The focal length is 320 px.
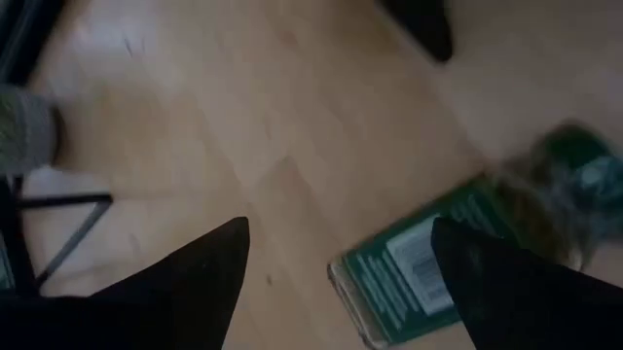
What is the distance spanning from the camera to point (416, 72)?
15.2cm

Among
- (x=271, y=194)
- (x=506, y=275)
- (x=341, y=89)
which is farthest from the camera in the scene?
(x=271, y=194)

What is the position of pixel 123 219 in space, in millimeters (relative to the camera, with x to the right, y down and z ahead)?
(-170, 37, 278)

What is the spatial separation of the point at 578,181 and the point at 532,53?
5.5 cm

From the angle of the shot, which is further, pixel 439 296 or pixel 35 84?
pixel 35 84

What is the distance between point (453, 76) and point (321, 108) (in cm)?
6.9

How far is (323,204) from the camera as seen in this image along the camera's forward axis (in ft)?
0.583

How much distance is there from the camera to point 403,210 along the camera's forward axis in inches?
6.12

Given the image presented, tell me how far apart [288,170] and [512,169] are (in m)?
0.114

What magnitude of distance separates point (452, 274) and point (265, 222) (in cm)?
12.6

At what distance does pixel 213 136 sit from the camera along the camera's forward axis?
0.722 feet

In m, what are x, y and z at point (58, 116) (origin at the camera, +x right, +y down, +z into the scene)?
(-0.276, -0.067, 0.337)

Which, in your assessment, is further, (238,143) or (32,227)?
(32,227)

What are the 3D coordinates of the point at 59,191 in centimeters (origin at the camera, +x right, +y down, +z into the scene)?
(-27.6, 1.4, 33.9)

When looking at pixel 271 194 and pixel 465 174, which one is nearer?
pixel 465 174

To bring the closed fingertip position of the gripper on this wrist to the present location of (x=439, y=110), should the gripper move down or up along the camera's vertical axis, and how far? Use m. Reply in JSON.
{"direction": "up", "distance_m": 0.051}

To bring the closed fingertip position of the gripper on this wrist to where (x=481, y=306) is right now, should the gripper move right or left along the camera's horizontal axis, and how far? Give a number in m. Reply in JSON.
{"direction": "right", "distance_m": 0.034}

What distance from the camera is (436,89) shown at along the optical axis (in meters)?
0.147

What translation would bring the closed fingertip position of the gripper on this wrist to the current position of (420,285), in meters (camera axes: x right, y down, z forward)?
(0.037, 0.029, 0.030)

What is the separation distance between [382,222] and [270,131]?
8.7cm

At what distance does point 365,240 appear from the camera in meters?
0.163

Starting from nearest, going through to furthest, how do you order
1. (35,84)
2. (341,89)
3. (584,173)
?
(584,173), (341,89), (35,84)

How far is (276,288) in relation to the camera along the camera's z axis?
19.5cm

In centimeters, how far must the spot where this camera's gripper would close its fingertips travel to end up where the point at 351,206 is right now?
6.1

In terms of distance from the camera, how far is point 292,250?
18.8 centimetres

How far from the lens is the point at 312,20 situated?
0.179m

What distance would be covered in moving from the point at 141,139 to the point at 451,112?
239mm
